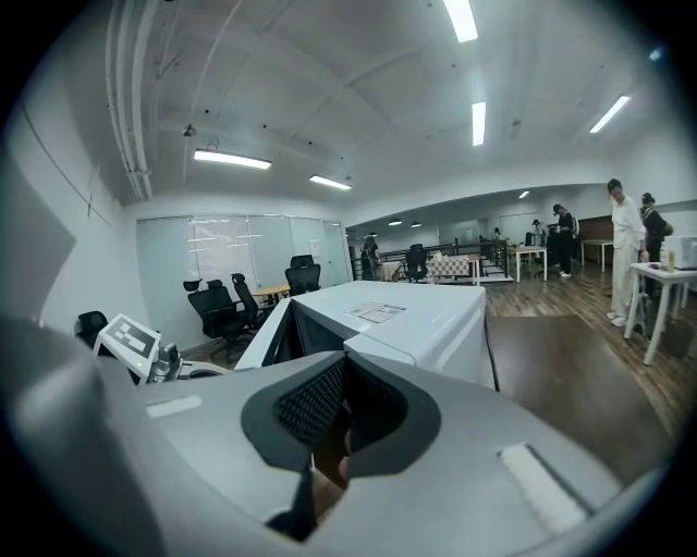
Estimate the camera's range to the spot at pixel x=237, y=338. (in centimeters)
about 234cm
Depth of the spot at pixel x=232, y=354 from the viewer (centimeters)?
about 187cm
What's the depth to the spot at pixel x=462, y=323 (centimeters)?
about 20cm
Depth to the spot at pixel x=354, y=157, please. (in centimeters)
about 373cm
The spot at pixel x=432, y=233 is further than the spot at pixel x=210, y=183 by how much (centimeters)?
about 302cm
